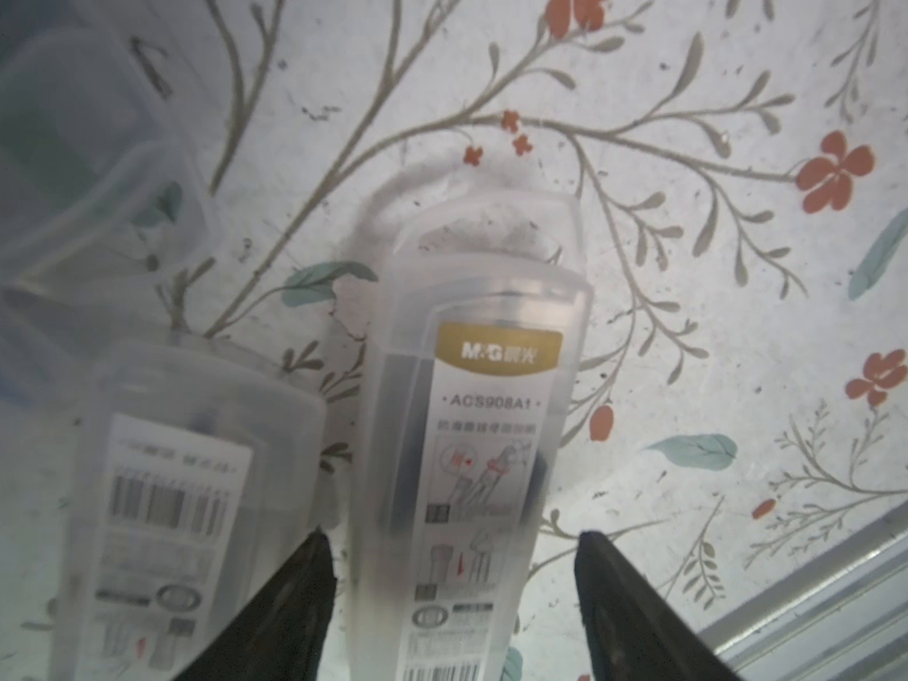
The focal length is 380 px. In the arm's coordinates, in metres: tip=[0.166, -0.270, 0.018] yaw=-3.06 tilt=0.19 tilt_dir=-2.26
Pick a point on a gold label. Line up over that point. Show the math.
Gold label: at (497, 350)
Where the gripper would land: (466, 551)
Offset right in the image ≈ 0.006 m
Offset up in the image ≈ 0.051 m
Image right, in the arm's axes = (cos(yaw), sin(yaw)) = (cos(-3.06), sin(-3.06)) = (-0.997, -0.082)
Image up, in the arm's axes = (-sin(yaw), cos(yaw)) = (0.082, -0.997)
Move = offset right × image right + offset up × image up = 0.006 × (-0.997, -0.082) + 0.051 × (0.082, -0.997) = (-0.002, -0.051) m
Target = tip + move = (0.166, -0.270) + (-0.002, -0.051) = (0.164, -0.321) m
Distance to move = √((-0.002)² + (-0.051)²) = 0.051 m
Already lined up (within 0.02 m)? 0.051 ≥ 0.02, so no
